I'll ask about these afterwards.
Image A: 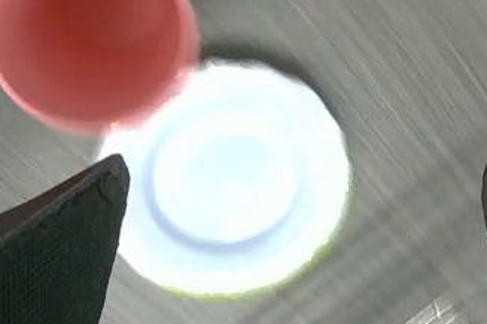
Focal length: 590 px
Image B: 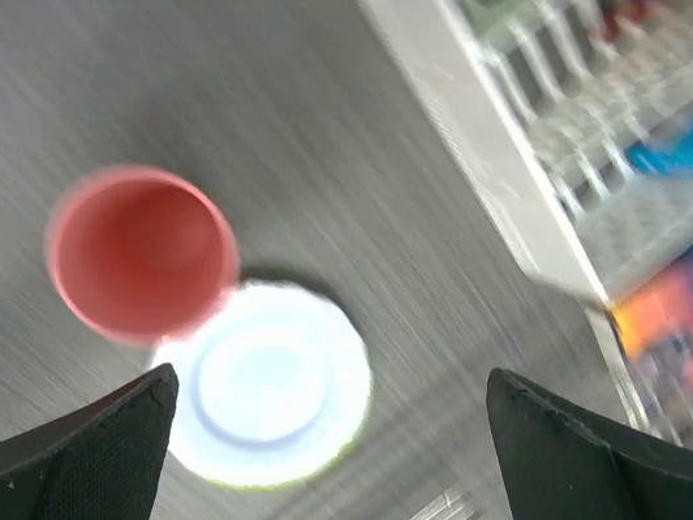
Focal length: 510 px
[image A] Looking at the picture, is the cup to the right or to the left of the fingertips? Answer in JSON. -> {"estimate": "left"}
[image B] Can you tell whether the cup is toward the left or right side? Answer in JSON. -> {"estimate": "left"}
